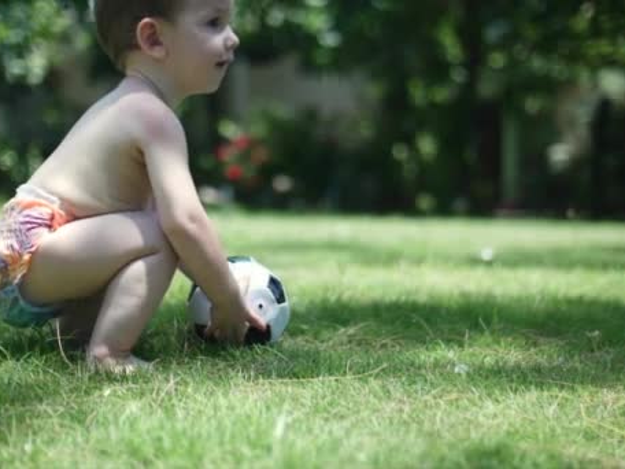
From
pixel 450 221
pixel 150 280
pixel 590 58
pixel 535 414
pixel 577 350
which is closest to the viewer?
pixel 535 414

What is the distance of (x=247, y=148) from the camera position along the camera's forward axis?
1648 centimetres

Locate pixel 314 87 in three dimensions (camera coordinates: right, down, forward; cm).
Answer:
(5, -336, 2219)

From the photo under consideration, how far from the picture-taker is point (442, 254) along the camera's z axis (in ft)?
21.1

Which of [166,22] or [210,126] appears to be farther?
[210,126]

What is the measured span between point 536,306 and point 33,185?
6.95 ft

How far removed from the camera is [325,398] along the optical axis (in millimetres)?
2239

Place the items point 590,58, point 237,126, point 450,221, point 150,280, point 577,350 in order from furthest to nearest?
point 237,126 > point 590,58 > point 450,221 > point 577,350 > point 150,280

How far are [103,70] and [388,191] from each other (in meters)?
7.02

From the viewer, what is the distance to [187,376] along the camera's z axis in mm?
2442

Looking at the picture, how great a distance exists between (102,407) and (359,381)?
2.21 ft

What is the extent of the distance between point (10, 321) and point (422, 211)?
12994 millimetres

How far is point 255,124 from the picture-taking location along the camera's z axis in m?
17.6

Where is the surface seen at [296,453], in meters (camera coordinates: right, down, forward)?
(-0.03, 0.39, 1.75)

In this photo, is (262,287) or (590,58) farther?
(590,58)

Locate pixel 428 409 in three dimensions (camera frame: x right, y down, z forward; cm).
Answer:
(26, 39, 217)

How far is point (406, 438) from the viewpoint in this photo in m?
1.90

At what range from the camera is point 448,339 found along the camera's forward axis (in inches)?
126

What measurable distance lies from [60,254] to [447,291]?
2.19 m

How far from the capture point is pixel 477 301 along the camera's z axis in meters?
4.03

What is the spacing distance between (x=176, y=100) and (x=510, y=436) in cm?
141

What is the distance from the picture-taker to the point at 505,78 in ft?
53.6
